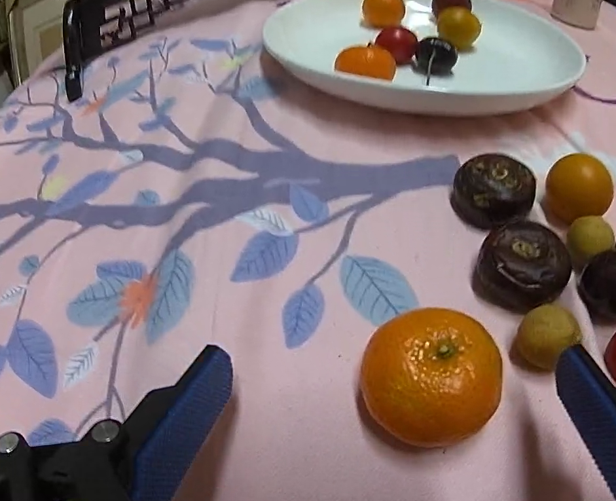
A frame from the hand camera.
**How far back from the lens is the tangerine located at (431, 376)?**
0.105 m

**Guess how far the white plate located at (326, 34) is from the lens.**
0.322 m

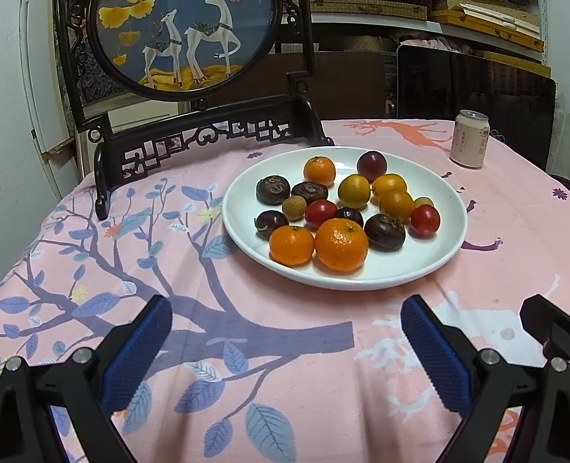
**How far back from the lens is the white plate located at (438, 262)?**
0.198 m

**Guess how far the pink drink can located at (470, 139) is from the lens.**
0.377 m

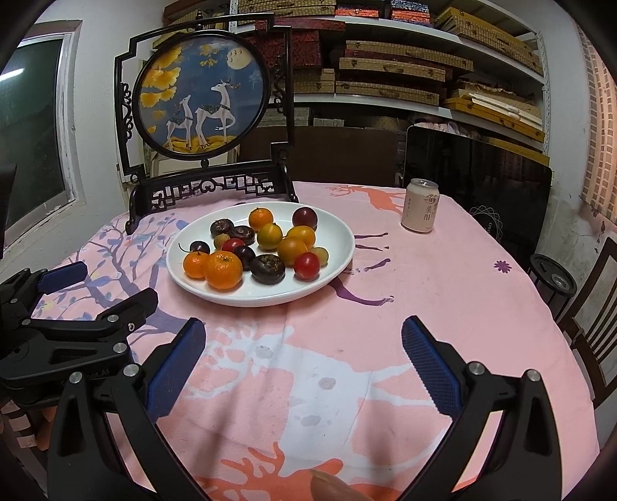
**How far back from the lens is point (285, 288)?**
0.270 m

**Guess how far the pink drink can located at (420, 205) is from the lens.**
0.380 m

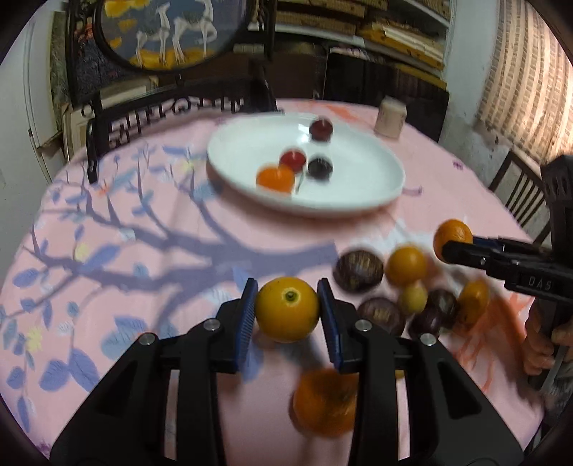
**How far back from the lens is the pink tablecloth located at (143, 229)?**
0.188 m

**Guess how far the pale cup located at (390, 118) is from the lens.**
0.407 m

